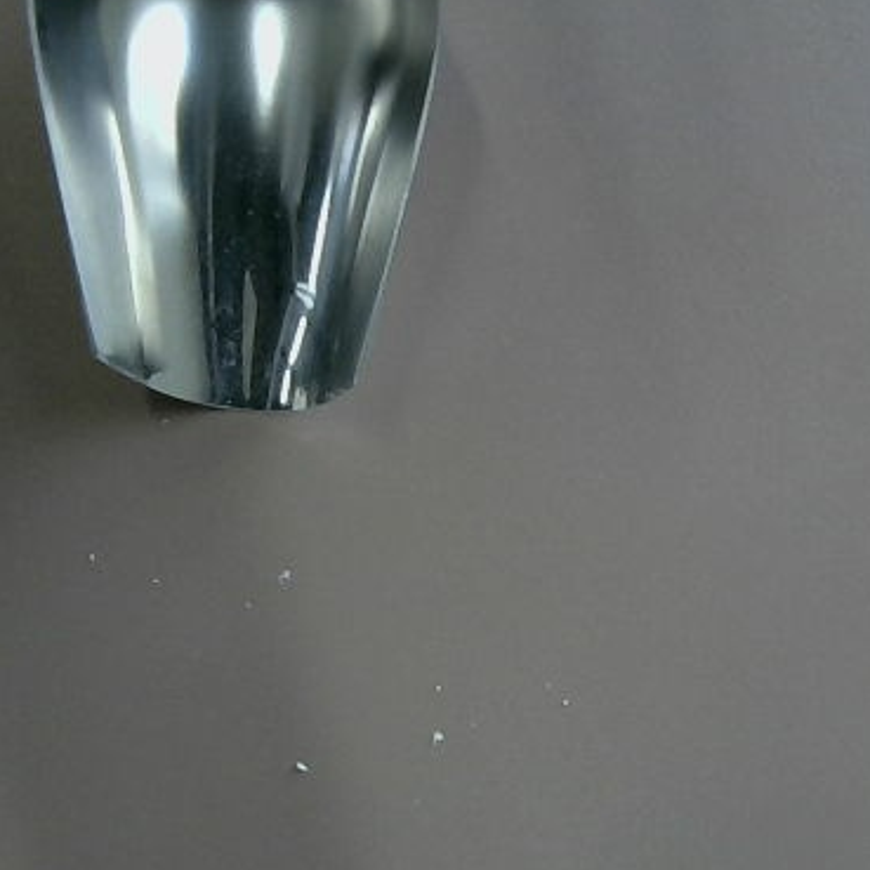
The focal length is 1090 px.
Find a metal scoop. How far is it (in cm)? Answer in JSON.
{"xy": [236, 27], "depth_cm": 26.9}
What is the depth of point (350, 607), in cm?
30.7
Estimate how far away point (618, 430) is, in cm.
30.5
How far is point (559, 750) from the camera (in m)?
0.312
